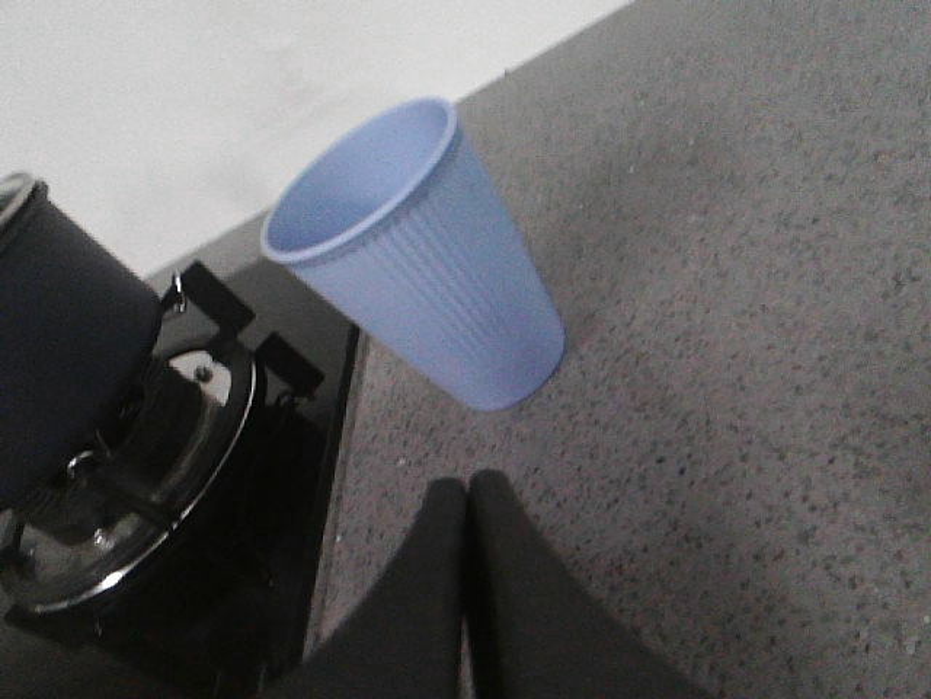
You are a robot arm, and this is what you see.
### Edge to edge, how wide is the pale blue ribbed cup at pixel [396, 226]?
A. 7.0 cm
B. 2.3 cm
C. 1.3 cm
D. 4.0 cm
A

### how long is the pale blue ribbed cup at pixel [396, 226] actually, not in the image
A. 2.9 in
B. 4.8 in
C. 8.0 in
B

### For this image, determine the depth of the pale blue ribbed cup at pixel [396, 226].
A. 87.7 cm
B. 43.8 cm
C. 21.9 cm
C

